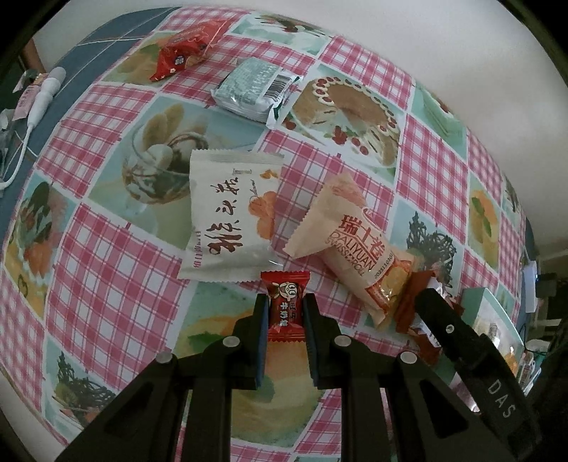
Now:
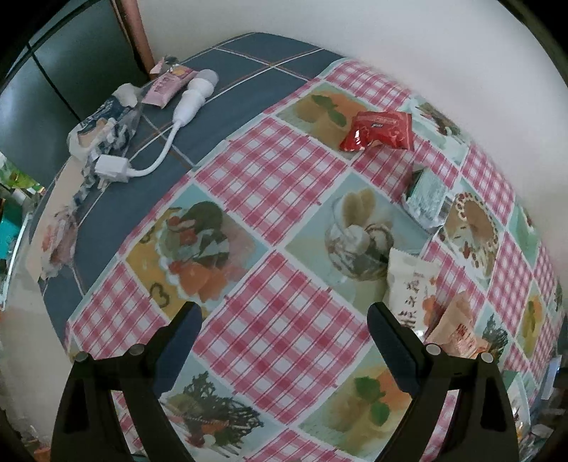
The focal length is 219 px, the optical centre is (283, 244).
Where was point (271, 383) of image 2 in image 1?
[105, 353]
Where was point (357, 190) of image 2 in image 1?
[162, 110]
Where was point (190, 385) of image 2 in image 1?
[59, 371]
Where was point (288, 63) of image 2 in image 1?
[132, 31]
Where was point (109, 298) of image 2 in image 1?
[3, 306]
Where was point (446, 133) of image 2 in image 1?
[296, 30]
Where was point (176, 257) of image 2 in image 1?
[26, 244]
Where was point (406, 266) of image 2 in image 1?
[217, 164]
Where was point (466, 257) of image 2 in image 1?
[340, 143]
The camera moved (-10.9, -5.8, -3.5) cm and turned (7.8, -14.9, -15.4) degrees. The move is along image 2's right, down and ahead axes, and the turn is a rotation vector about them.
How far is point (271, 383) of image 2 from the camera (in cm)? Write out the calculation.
In image 1: (105, 353)
Lens distortion: too large to triangulate
Estimated depth ≈ 16.2 cm
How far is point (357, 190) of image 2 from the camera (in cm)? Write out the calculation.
In image 1: (162, 110)
Lens distortion: too large to triangulate
Estimated depth ≈ 21.3 cm
